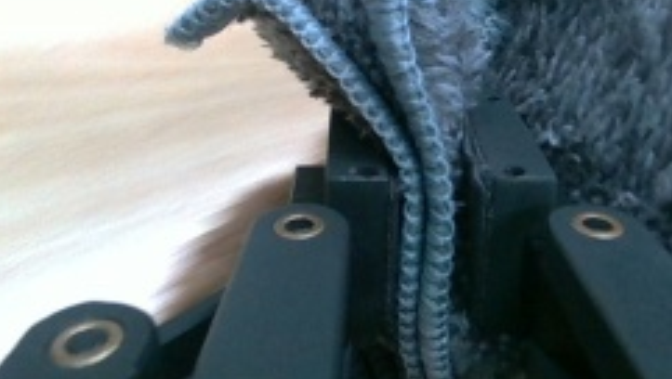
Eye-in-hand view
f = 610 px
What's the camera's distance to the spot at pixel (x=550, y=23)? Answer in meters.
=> Estimated at 0.116 m.
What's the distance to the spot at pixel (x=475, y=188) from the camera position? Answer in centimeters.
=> It's about 8.6 cm away.
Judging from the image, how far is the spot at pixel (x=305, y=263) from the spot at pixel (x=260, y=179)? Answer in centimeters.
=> Roughly 14.0 cm in a straight line.
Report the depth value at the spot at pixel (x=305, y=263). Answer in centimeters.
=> It's 7.1 cm away.
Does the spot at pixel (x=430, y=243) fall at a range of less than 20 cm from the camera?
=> Yes
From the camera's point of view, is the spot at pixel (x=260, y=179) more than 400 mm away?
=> No
